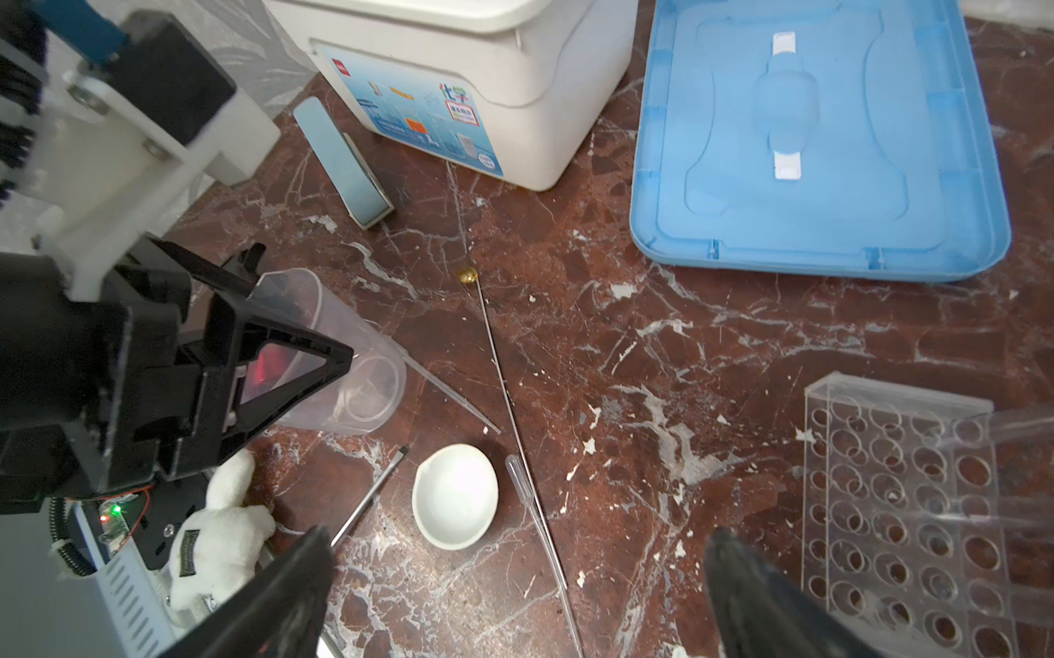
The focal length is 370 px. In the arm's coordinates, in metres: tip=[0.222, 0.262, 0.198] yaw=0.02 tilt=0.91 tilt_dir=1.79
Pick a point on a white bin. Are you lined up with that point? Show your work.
White bin: at (485, 80)
Spot straight below the gripper: (577, 519)
Gap right in the picture ≈ -0.031 m
Gap up in the picture ≈ 0.264 m
Picture right, in the arm's axes = (cos(yaw), sin(yaw)) = (cos(0.02), sin(0.02)) = (1.000, 0.020)
Picture up, in the arm's axes = (-sin(yaw), cos(yaw)) = (-0.020, 1.000)
Move = gap right × picture right + gap up × picture up = -0.031 × (1.000, 0.020) + 0.264 × (-0.020, 1.000) = (-0.036, 0.263) m
Target = tip + move = (0.222, 0.262) + (-0.036, 0.263) = (0.186, 0.525) m
Distance to move = √((-0.036)² + 0.263²) = 0.265 m
Lined up (within 0.02 m)? 0.265 ≥ 0.02, so no
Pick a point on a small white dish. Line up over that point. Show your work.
Small white dish: at (455, 483)
Spot straight below the gripper: (577, 519)
Gap right in the picture ≈ -0.087 m
Gap up in the picture ≈ 0.024 m
Picture right, in the arm's axes = (cos(yaw), sin(yaw)) = (cos(0.02), sin(0.02)) = (1.000, 0.020)
Picture up, in the arm's axes = (-sin(yaw), cos(yaw)) = (-0.020, 1.000)
Move = gap right × picture right + gap up × picture up = -0.087 × (1.000, 0.020) + 0.024 × (-0.020, 1.000) = (-0.087, 0.022) m
Target = tip + move = (0.222, 0.262) + (-0.087, 0.022) = (0.135, 0.284) m
Distance to move = √((-0.087)² + 0.022²) = 0.090 m
Lined up before the move (within 0.02 m)? 0.090 ≥ 0.02, so no
